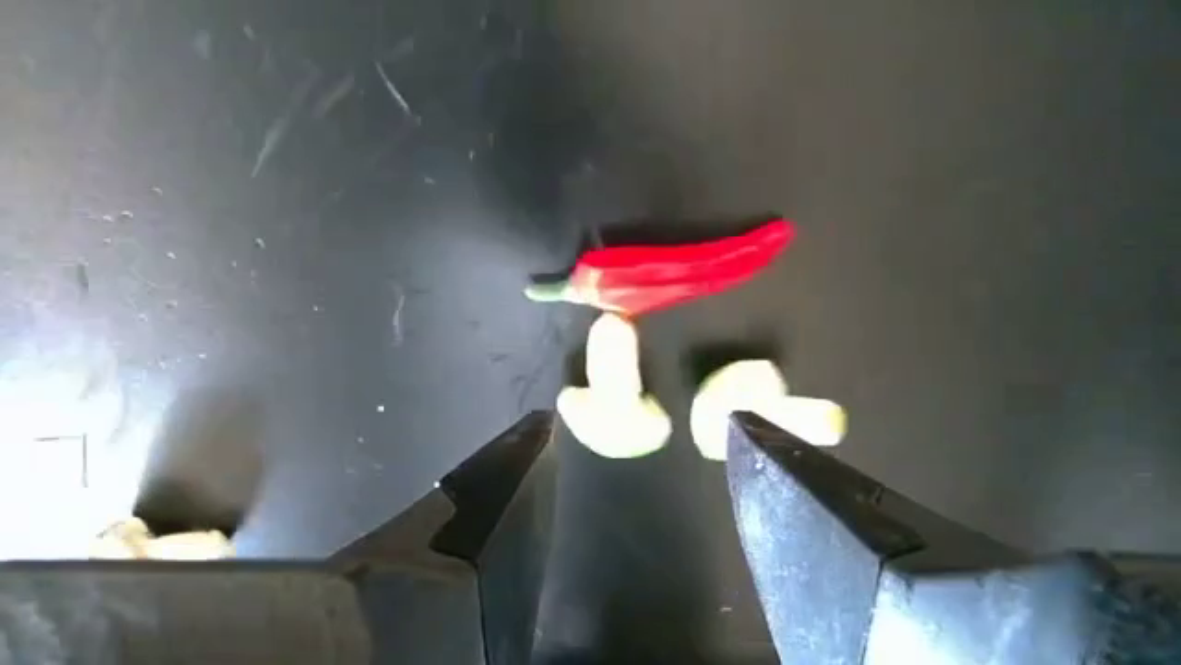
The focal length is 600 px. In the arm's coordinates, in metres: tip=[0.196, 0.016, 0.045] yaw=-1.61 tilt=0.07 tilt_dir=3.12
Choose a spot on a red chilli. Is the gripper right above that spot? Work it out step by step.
Red chilli: at (674, 274)
Where the gripper would land: (637, 360)
Offset right in the picture ≈ 0.008 m
Offset up in the picture ≈ 0.020 m
Picture right, in the arm's axes = (cos(yaw), sin(yaw)) = (cos(-1.61), sin(-1.61)) = (-0.039, -0.999)
Picture up, in the arm's axes = (-sin(yaw), cos(yaw)) = (0.999, -0.039)
Move = offset right × picture right + offset up × picture up = 0.008 × (-0.039, -0.999) + 0.020 × (0.999, -0.039) = (0.020, -0.009) m
Goal = tip + move = (0.196, 0.016) + (0.020, -0.009) = (0.216, 0.007) m
Distance to move = √(0.020² + (-0.009)²) = 0.022 m
Lined up (within 0.02 m)? 0.022 ≥ 0.02, so no
